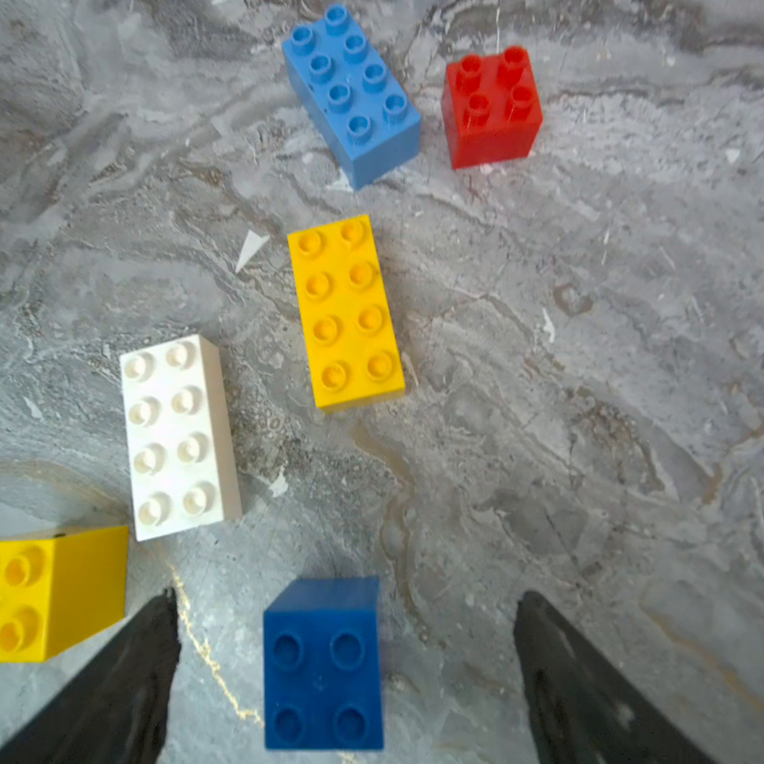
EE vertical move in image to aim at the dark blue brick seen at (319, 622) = down
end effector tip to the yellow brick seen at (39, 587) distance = 10 cm
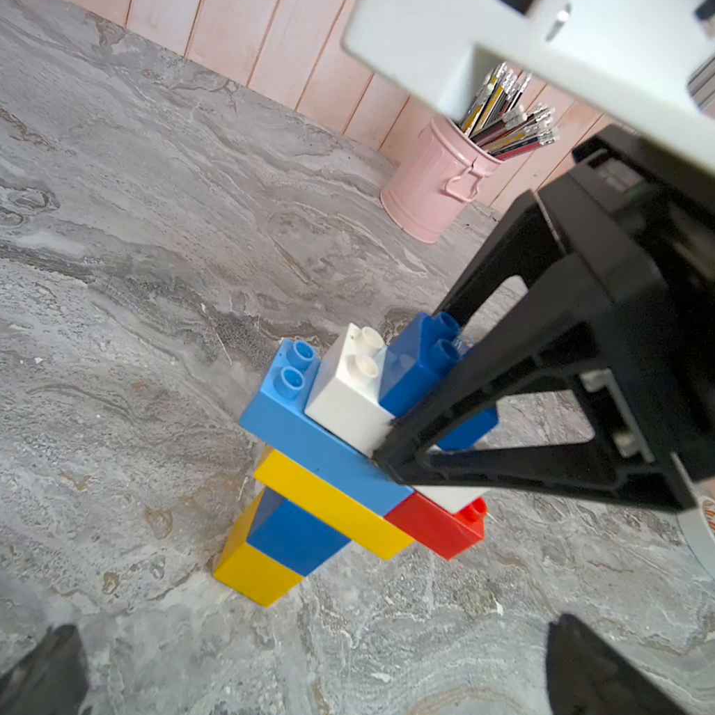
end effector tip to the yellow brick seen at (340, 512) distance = 7 cm
